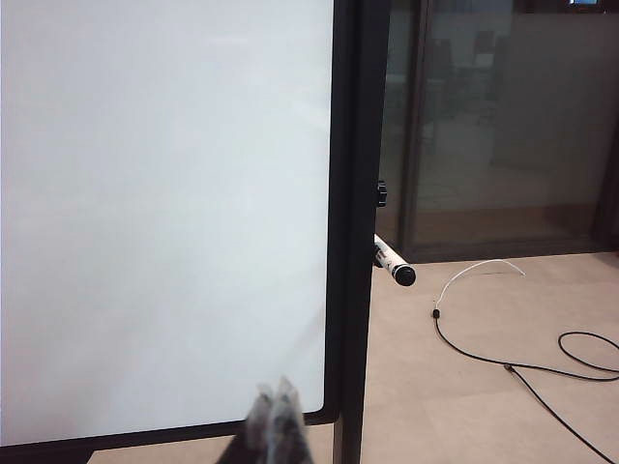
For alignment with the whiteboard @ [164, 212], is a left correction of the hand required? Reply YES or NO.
YES
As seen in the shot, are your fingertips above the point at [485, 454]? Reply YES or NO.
YES
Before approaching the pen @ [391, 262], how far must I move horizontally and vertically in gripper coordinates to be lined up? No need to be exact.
6 cm right, then 11 cm down
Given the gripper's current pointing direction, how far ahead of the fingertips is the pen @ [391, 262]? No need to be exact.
21 cm
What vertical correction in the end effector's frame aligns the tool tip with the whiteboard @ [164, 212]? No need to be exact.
8 cm down
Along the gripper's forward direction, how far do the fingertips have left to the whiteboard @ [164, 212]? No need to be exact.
23 cm
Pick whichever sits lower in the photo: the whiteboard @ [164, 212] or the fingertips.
the fingertips
